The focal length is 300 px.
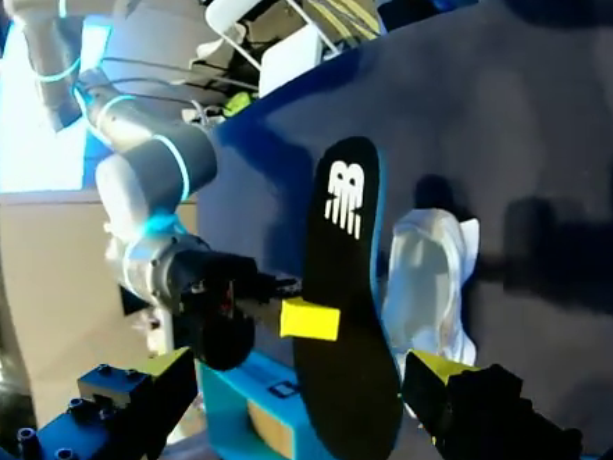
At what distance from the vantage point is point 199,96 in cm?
198.5

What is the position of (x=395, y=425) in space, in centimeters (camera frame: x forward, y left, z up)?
(15.9, -6.1, -13.0)

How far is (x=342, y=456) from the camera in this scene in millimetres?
184

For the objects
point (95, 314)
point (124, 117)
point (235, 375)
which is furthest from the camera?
point (95, 314)

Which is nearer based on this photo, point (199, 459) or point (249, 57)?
point (199, 459)

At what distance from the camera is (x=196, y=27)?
6.245 ft

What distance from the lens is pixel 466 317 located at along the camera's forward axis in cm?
33.8

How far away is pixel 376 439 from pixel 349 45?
5.716ft

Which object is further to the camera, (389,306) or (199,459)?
(199,459)

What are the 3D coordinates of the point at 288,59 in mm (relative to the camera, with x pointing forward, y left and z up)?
(1135, 75, 752)

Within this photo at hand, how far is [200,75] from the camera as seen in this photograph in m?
1.738

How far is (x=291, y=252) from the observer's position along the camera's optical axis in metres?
0.598

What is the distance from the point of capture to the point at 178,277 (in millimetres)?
262

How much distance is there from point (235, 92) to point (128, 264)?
2.155 m

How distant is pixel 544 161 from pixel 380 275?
0.294 m

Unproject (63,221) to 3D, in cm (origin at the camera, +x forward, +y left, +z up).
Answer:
(157.0, 173.2, 8.3)

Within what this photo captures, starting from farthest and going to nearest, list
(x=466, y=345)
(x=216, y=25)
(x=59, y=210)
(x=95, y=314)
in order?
(x=95, y=314) → (x=59, y=210) → (x=216, y=25) → (x=466, y=345)

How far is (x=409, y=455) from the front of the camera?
372mm

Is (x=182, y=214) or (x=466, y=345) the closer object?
(x=466, y=345)

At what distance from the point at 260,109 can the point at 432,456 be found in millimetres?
818

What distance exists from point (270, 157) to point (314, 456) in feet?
2.048

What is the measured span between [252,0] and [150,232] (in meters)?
1.147

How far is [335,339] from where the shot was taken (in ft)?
0.631
